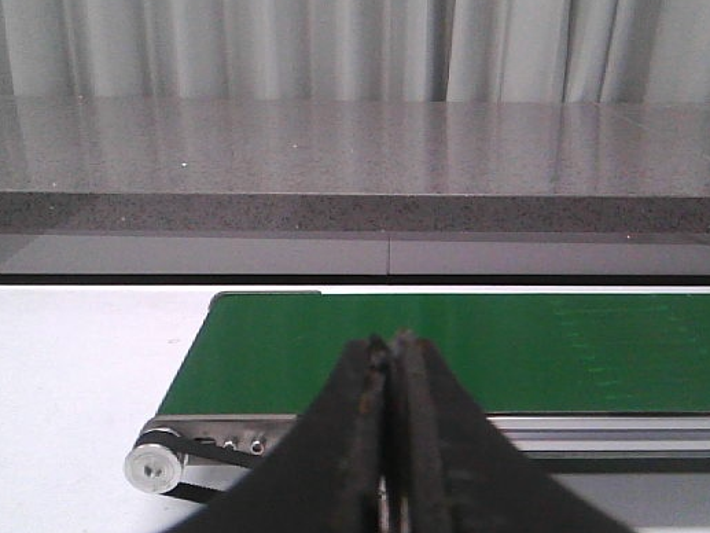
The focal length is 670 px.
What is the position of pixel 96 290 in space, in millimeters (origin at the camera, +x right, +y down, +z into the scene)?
(-251, 23, 676)

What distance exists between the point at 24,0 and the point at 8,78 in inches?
5.61

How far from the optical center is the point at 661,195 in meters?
0.633

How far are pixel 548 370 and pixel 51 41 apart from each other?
1.101 metres

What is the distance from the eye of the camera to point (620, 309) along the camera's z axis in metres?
0.466

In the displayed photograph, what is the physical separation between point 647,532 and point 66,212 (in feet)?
1.837

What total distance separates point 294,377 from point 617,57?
101.7 centimetres

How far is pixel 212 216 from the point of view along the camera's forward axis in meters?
0.659

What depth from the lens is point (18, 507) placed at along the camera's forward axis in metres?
0.400

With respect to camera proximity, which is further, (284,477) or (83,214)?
(83,214)

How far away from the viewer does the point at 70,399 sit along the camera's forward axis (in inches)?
19.73

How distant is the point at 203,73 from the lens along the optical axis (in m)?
1.195

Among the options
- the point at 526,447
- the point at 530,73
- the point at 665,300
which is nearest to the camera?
the point at 526,447

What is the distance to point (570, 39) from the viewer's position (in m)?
1.161

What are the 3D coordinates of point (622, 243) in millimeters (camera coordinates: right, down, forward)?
(267, -23, 661)

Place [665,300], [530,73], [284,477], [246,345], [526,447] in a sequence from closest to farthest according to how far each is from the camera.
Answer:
[284,477]
[526,447]
[246,345]
[665,300]
[530,73]

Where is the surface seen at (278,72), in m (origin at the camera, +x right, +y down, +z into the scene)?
(-0.137, -0.347, 1.196)

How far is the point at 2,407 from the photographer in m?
0.494

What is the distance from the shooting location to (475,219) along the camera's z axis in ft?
2.129

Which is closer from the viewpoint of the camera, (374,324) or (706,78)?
(374,324)

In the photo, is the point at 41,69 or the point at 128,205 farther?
the point at 41,69

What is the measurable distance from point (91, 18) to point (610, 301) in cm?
101.5

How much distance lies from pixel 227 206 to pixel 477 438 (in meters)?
0.592
